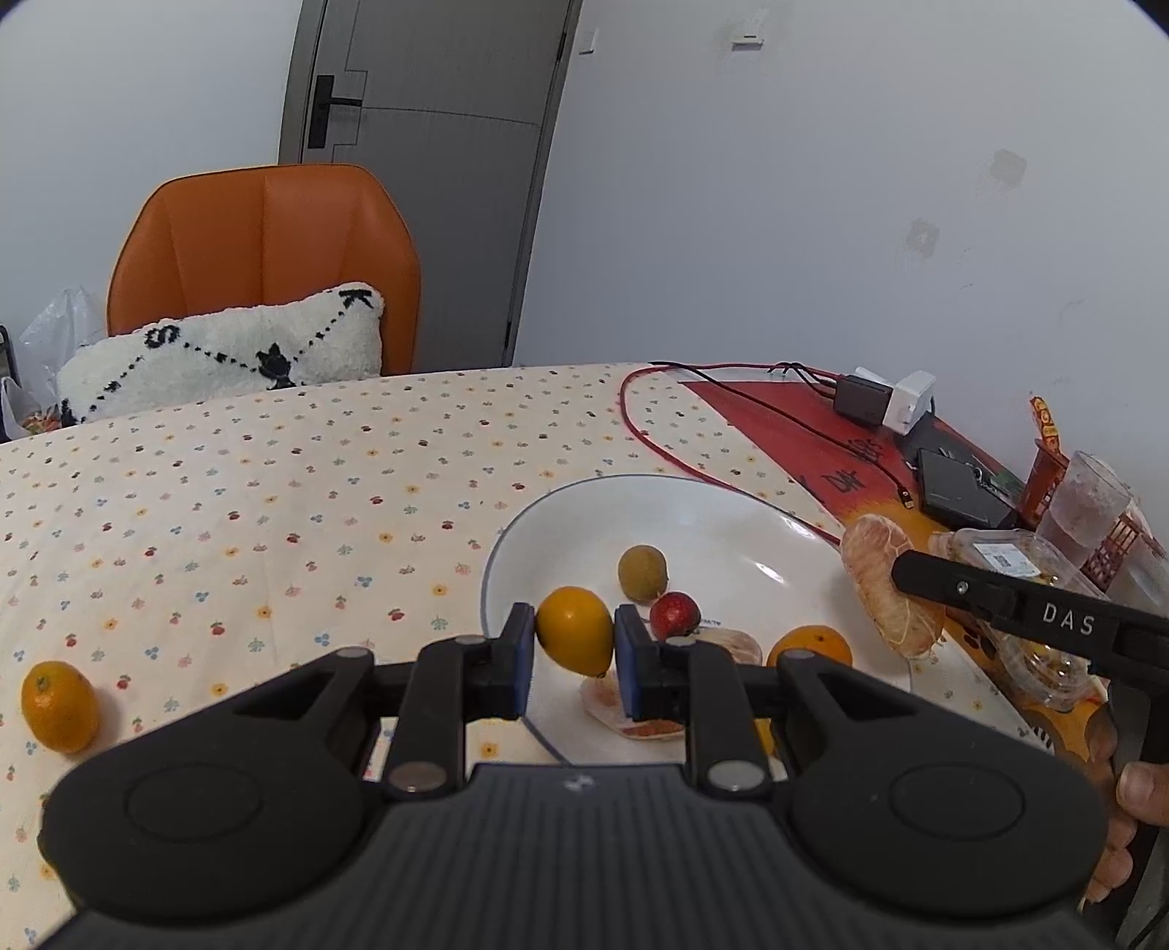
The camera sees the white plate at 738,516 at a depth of 30.8cm.
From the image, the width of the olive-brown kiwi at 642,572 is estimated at 2.4cm.
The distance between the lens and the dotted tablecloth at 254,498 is 28.4cm.
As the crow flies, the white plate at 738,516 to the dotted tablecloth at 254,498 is 28.8cm.
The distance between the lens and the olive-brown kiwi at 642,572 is 26.4cm.
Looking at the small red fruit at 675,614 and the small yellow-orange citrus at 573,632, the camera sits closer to the small yellow-orange citrus.
